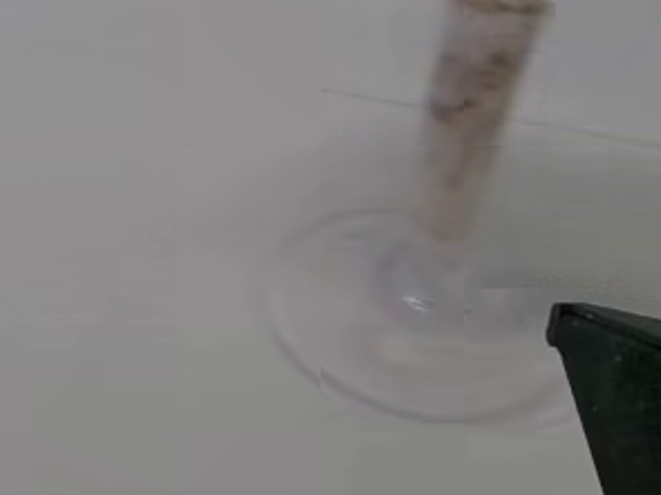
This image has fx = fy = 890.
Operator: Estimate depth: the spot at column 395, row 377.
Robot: Roughly 20.6 centimetres.
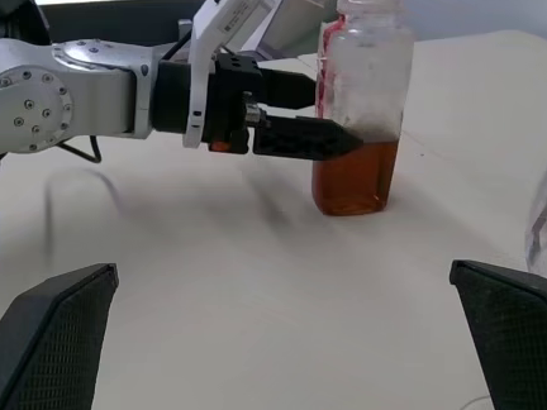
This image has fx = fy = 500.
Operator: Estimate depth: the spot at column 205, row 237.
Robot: Roughly 36.3 centimetres.
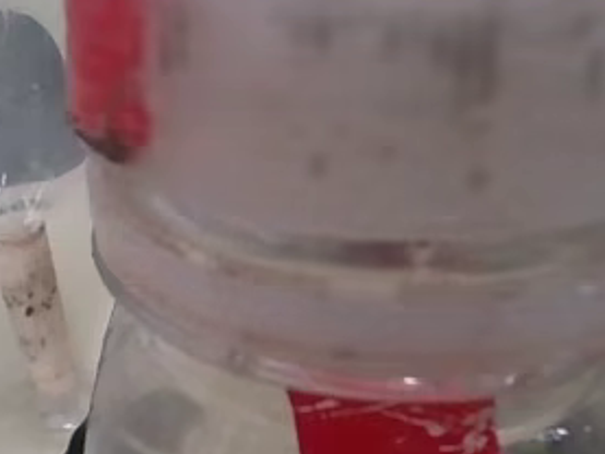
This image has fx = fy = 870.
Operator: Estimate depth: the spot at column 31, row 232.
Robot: Roughly 24.1 centimetres.
